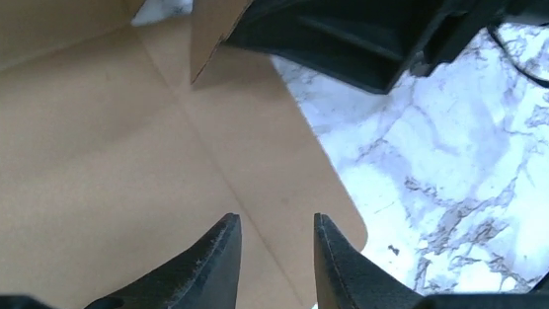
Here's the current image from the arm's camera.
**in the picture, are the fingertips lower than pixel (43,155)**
Yes

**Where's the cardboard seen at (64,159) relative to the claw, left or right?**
Left

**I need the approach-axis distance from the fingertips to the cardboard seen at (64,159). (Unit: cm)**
Approx. 4.6 cm

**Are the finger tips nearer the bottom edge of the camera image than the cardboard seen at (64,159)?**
Yes

